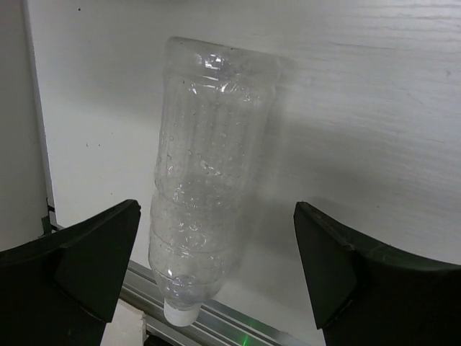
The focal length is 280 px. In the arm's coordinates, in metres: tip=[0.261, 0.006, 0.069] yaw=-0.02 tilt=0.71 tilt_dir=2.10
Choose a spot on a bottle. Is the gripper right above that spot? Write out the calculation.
Bottle: pixel (220, 86)
Where the gripper would land: (253, 176)
Offset right in the image ≈ -0.024 m
Offset up in the image ≈ 0.062 m
Image right, in the arm's axes = (cos(yaw), sin(yaw)) = (cos(-0.02), sin(-0.02)) = (1.000, -0.020)
Image up, in the arm's axes = (-sin(yaw), cos(yaw)) = (0.020, 1.000)
Move = offset right · image right + offset up · image up = -0.024 · (1.000, -0.020) + 0.062 · (0.020, 1.000) = (-0.023, 0.062) m
Target = tip + move = (0.261, 0.006) + (-0.023, 0.062) = (0.238, 0.068) m
Distance to move = √((-0.023)² + 0.062²) = 0.066 m
Lined up (within 0.02 m)? 0.066 ≥ 0.02, so no
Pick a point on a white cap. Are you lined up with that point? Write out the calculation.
White cap: pixel (178, 317)
Where the gripper would land: (253, 176)
Offset right in the image ≈ -0.041 m
Offset up in the image ≈ -0.104 m
Image right, in the arm's axes = (cos(yaw), sin(yaw)) = (cos(-0.02), sin(-0.02)) = (1.000, -0.020)
Image up, in the arm's axes = (-sin(yaw), cos(yaw)) = (0.020, 1.000)
Move = offset right · image right + offset up · image up = -0.041 · (1.000, -0.020) + (-0.104) · (0.020, 1.000) = (-0.043, -0.103) m
Target = tip + move = (0.261, 0.006) + (-0.043, -0.103) = (0.218, -0.097) m
Distance to move = √((-0.043)² + (-0.103)²) = 0.112 m
Lined up (within 0.02 m)? 0.112 ≥ 0.02, so no
